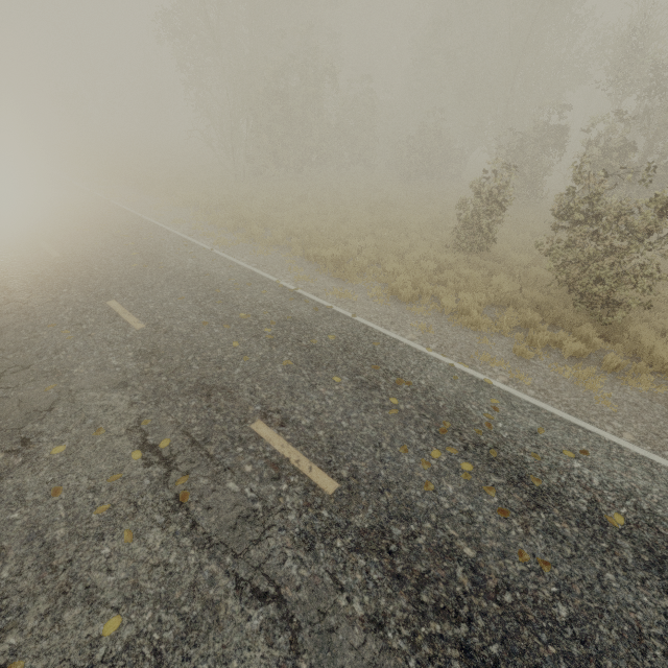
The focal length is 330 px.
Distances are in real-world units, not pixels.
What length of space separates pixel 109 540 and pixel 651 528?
6.07 m

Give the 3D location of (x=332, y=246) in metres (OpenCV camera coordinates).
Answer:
(-0.05, -2.67, 10.24)

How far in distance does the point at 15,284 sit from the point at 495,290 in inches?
471

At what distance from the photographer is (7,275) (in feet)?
26.5

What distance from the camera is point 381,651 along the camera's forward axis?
112 inches

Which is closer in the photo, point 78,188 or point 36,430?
point 36,430

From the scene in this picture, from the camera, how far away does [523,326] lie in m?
8.11

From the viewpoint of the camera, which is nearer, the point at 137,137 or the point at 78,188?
the point at 78,188

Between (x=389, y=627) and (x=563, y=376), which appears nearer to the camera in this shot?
(x=389, y=627)

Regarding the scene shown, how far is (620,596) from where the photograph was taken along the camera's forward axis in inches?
130

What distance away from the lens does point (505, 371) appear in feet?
21.8

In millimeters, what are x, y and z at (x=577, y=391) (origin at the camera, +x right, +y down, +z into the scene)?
(4572, 1087, 6266)

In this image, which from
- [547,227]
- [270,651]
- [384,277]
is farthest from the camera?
[547,227]

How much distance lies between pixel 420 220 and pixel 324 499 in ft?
46.2

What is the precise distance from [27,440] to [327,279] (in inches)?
285

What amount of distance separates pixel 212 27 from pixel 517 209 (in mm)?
17651

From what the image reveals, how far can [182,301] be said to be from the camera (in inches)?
298

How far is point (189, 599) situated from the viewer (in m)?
3.06

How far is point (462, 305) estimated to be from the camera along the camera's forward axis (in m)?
8.20

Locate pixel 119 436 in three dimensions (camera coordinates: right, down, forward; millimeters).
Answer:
(-2862, 1372, 4457)

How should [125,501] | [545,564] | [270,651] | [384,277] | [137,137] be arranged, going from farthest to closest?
[137,137]
[384,277]
[125,501]
[545,564]
[270,651]

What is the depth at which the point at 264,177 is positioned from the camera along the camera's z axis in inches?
813

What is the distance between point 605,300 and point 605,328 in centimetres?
81
